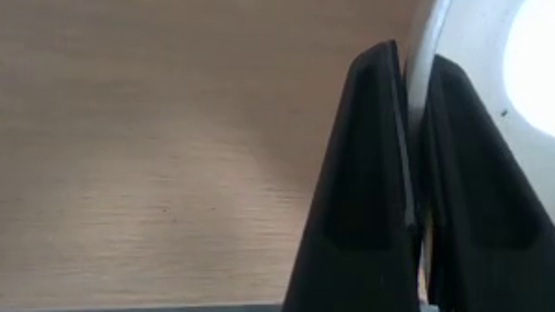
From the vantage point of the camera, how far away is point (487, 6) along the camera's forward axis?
0.446 feet

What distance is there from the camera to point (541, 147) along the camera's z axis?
16.0cm

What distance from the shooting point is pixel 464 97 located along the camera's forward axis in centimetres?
9.5

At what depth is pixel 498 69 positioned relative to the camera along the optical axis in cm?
15.1

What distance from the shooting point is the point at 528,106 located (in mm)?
157
